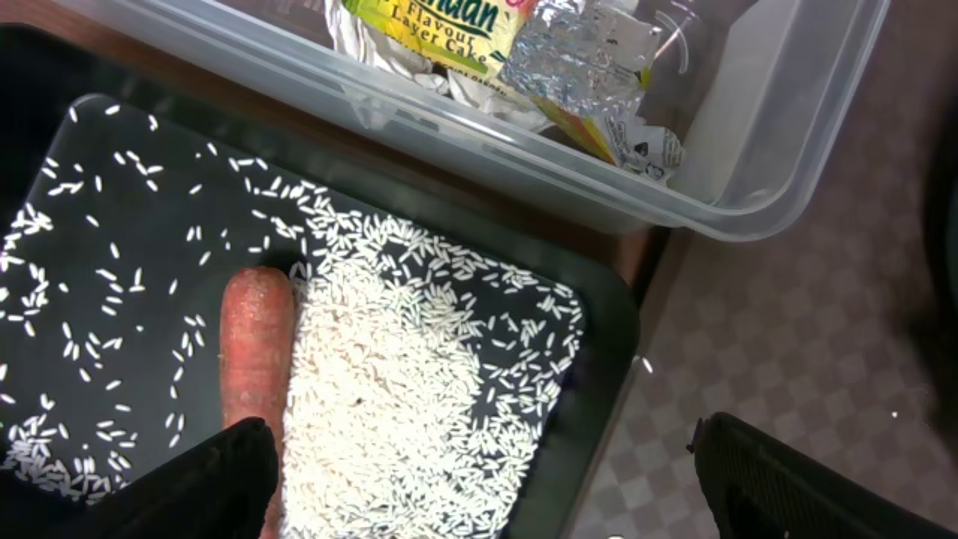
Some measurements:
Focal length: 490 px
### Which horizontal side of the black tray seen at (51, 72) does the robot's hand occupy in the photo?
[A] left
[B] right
[B] right

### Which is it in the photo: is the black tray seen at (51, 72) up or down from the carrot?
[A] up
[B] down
[A] up

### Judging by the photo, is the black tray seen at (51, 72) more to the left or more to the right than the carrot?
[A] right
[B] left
[B] left

